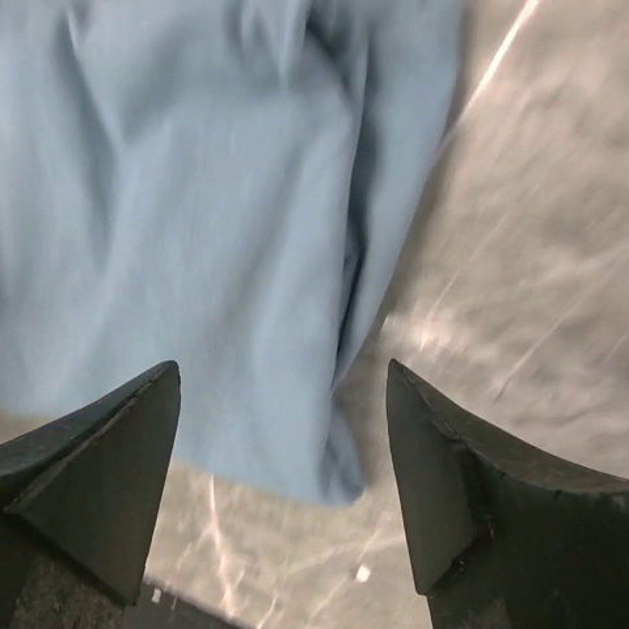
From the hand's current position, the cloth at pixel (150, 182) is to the left.
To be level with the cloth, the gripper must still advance 119 millimeters.
